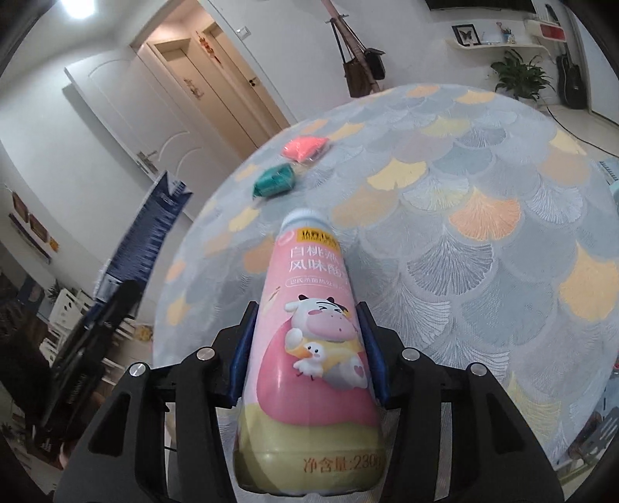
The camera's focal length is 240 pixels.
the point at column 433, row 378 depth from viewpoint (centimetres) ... 6.1
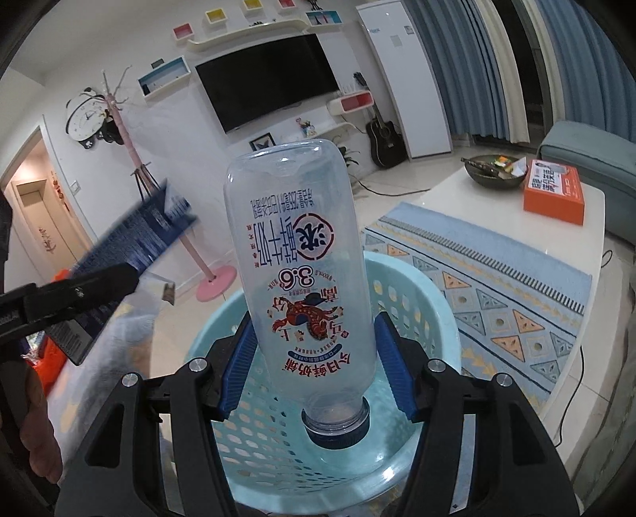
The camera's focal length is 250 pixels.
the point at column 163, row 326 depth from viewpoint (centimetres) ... 157.8
